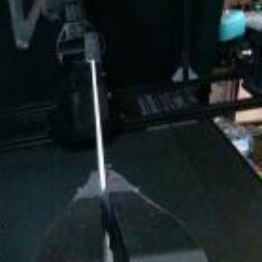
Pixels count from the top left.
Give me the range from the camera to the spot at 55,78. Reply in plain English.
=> The camera is 879 mm from the spot at 55,78.
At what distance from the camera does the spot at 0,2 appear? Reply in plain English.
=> Roughly 788 mm from the viewpoint.
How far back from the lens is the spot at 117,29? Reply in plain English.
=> The depth is 876 mm.
